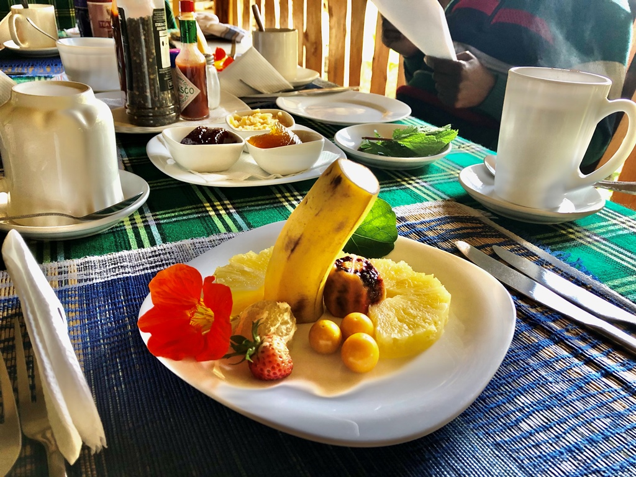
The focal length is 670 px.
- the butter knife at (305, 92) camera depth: 39 inches.
